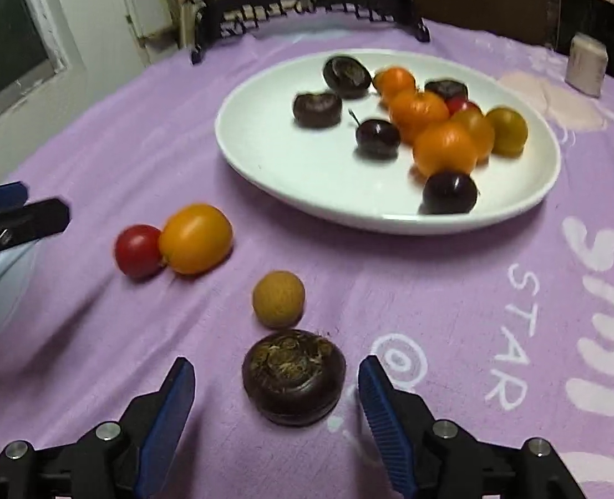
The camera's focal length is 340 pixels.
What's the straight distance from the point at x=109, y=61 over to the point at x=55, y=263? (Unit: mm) 1341 millimetres
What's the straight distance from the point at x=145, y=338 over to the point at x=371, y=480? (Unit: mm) 126 millimetres
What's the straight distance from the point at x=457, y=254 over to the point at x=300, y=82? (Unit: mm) 220 millimetres
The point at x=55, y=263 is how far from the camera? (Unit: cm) 19.5 centimetres
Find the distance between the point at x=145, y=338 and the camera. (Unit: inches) 6.1 inches
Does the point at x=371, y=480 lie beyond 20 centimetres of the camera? no
